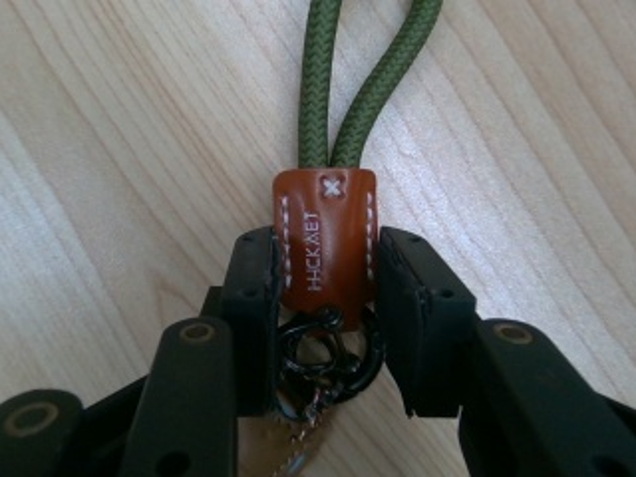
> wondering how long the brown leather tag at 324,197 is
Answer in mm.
It's about 27 mm long.
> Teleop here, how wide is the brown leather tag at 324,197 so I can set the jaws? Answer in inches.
The brown leather tag at 324,197: about 0.7 in.
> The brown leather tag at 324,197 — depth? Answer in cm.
8.4 cm or so.
